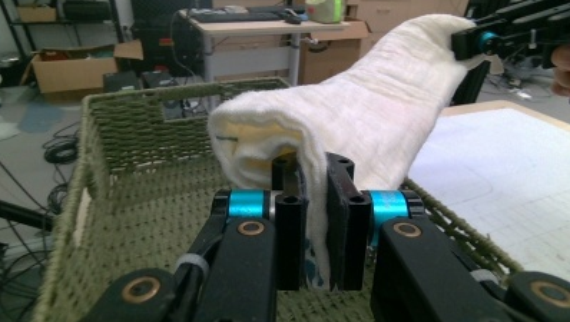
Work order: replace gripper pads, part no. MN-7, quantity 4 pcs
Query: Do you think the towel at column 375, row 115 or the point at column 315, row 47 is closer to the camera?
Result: towel at column 375, row 115
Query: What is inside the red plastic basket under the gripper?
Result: The basket isn't red plastic; it's greenish and woven.
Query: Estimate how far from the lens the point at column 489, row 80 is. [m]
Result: 3.1
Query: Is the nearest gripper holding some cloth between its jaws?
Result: Yes, it is.
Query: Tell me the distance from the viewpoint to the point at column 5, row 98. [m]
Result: 2.2
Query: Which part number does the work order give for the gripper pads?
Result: MN-7
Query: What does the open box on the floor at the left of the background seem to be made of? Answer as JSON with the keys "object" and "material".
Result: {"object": "open box", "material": "cardboard"}
